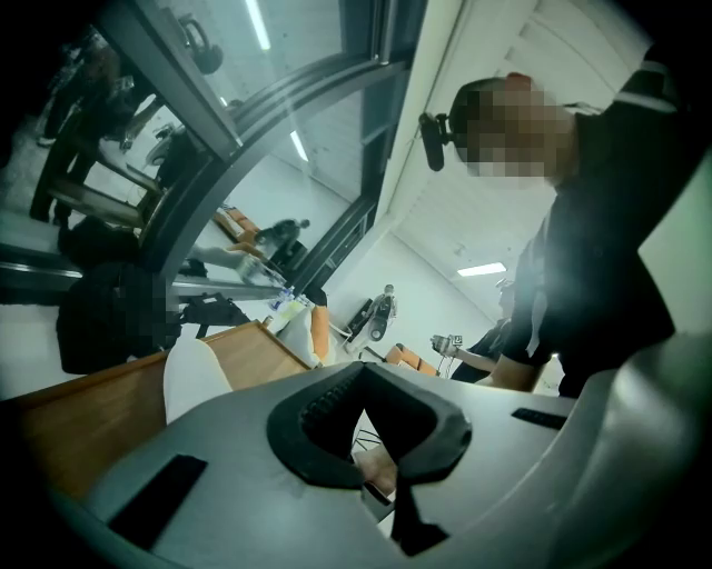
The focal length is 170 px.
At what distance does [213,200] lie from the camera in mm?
417

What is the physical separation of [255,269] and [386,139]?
1651 mm

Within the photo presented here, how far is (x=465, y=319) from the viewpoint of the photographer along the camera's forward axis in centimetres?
395.6

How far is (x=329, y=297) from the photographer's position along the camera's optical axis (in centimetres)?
308.3

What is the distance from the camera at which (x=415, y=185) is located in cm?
217.1

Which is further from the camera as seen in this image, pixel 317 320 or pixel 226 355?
pixel 317 320

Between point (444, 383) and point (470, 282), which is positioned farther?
point (470, 282)

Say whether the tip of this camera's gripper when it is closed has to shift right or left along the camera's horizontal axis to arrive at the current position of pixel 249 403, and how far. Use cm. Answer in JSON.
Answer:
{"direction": "left", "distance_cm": 5.2}

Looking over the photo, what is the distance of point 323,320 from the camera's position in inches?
61.22

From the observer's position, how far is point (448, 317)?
3.93m

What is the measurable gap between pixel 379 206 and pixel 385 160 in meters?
0.98

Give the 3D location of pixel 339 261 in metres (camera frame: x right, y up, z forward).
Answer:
(-0.354, 0.359, 3.021)

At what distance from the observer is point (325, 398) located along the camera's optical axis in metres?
0.07

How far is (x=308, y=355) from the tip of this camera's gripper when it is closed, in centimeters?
119.0

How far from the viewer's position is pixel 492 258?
2489 mm

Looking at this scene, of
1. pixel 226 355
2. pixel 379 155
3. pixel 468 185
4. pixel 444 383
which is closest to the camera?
pixel 444 383

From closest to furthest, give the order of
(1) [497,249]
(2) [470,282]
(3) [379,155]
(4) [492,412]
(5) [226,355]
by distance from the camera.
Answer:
(4) [492,412] < (5) [226,355] < (3) [379,155] < (1) [497,249] < (2) [470,282]

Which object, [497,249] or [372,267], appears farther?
[372,267]

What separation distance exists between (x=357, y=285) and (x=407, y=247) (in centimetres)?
155.2

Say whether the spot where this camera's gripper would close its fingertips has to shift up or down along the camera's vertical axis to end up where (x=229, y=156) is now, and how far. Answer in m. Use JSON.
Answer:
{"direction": "up", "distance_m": 0.459}

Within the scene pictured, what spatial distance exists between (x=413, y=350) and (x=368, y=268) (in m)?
2.26

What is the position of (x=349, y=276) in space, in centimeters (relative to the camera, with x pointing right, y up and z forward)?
(-17.4, 9.6, 307.6)

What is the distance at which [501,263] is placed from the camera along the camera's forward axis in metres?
1.96

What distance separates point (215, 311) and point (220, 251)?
2.802 feet

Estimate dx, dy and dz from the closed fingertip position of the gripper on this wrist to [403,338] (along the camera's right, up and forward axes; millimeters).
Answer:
(1034, -1305, 3684)

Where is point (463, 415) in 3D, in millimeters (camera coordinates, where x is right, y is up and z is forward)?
(38, -49, 46)

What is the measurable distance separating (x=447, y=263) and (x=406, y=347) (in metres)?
2.25
